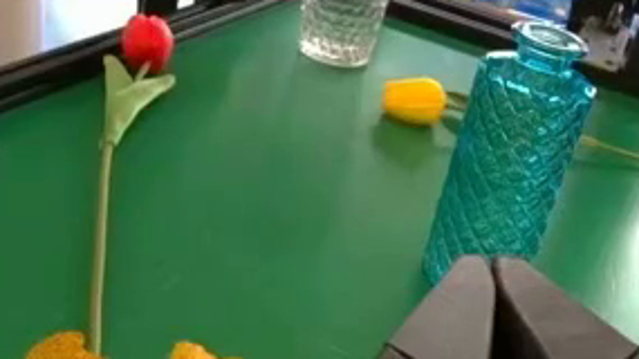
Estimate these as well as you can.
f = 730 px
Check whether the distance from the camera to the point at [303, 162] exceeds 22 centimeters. Yes
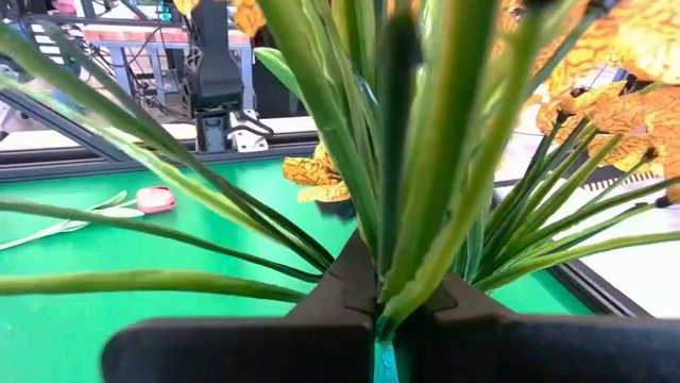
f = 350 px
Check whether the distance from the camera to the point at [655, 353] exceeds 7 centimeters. No
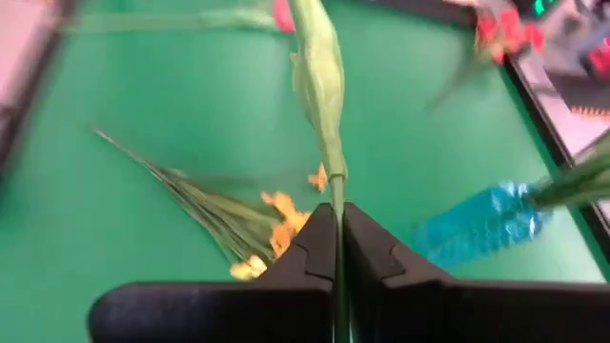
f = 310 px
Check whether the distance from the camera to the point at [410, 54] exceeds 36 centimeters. Yes
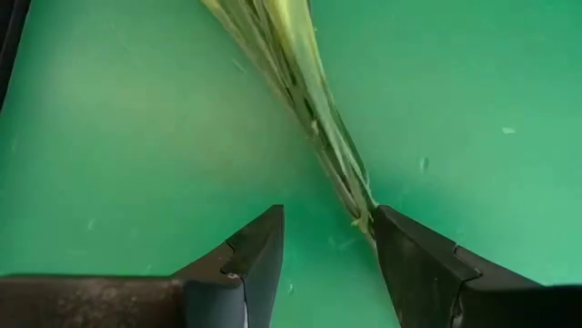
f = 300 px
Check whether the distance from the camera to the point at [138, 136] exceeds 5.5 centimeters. Yes
